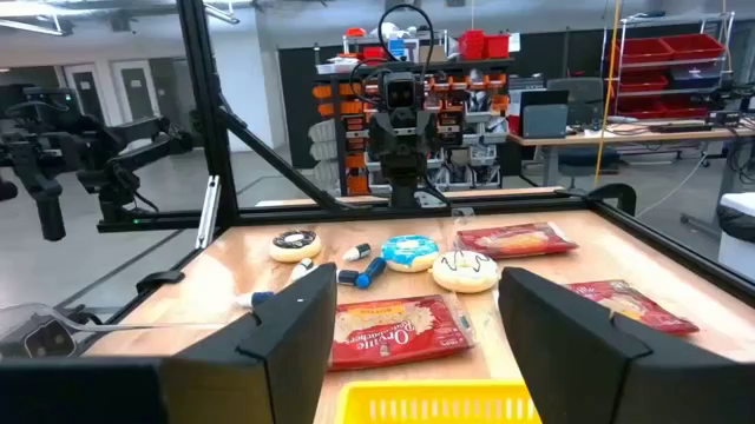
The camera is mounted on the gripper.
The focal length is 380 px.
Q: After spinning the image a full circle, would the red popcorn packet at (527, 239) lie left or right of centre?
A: right
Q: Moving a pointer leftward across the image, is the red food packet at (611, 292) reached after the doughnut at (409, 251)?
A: no
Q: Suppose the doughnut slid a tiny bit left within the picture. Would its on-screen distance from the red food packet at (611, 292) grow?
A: yes
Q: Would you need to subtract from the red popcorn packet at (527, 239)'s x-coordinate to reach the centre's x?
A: yes
